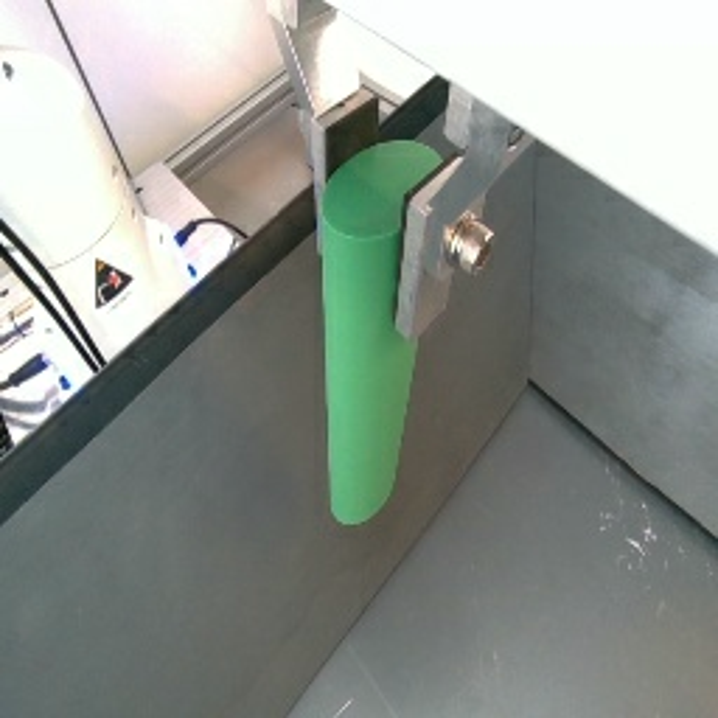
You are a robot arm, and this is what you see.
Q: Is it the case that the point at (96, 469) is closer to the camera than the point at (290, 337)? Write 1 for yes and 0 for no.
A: 1
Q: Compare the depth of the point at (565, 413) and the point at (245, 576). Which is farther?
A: The point at (565, 413)
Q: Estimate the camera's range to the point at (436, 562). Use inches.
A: Roughly 14.6 in
